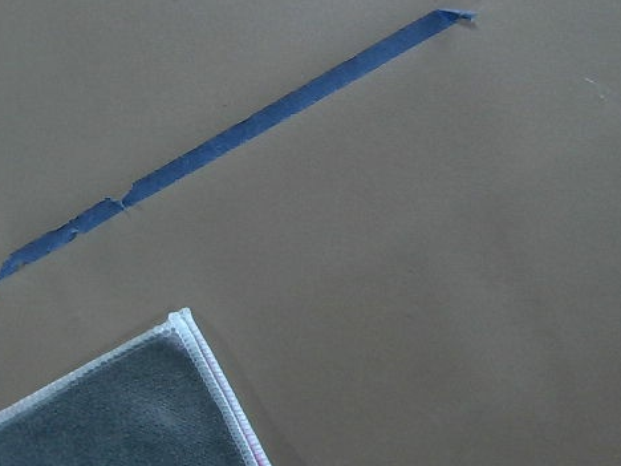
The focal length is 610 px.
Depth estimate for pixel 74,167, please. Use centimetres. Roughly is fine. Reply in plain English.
The z-distance from the camera to pixel 74,167 is 31 cm.
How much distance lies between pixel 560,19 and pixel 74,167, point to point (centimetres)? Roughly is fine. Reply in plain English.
The segment joining pixel 560,19 and pixel 74,167 has a length of 24 cm.
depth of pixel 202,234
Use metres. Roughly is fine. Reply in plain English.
The depth of pixel 202,234 is 0.30 m.
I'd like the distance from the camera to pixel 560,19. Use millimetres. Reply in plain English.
Pixel 560,19 is at a depth of 270 mm.
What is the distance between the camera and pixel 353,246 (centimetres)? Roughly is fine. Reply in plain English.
Pixel 353,246 sits 29 cm from the camera.
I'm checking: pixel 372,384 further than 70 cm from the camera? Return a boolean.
false
